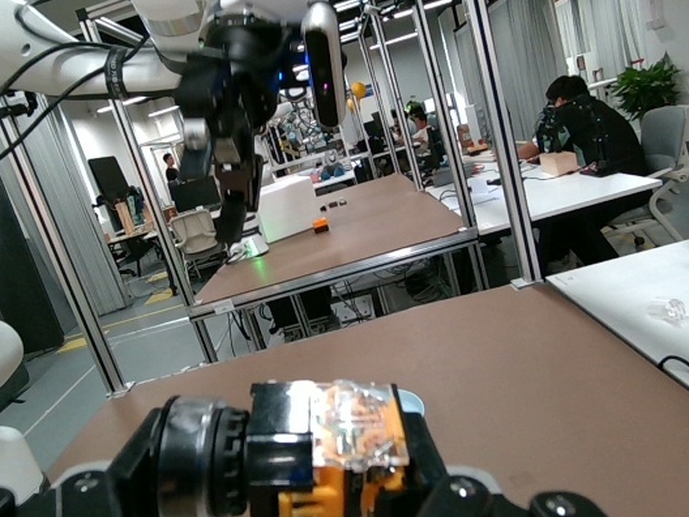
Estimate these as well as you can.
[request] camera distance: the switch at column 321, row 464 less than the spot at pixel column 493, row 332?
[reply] Yes
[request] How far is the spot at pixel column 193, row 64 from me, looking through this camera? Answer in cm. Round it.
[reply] Depth: 38 centimetres.
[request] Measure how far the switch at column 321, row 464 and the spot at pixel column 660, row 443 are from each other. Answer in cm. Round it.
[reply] Close to 73 centimetres.
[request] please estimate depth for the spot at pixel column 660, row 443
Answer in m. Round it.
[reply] Depth: 0.69 metres.
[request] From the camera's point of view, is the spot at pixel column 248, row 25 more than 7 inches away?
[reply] Yes
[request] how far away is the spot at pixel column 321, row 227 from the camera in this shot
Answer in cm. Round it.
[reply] Roughly 285 centimetres from the viewpoint.
